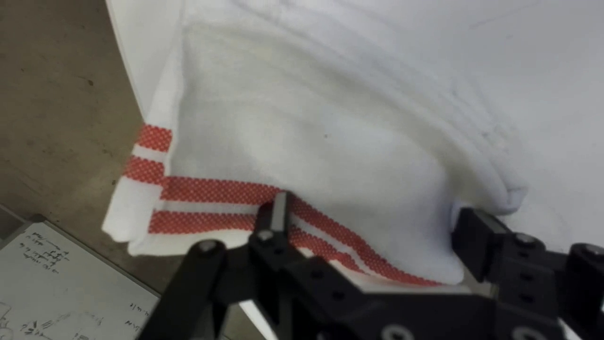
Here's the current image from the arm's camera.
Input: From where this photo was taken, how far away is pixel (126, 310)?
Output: Depth: 1.333m.
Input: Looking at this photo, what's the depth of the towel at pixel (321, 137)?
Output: The camera is 0.153m from the towel at pixel (321, 137).
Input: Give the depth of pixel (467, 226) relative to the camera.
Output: Pixel (467, 226) sits about 0.137m away.
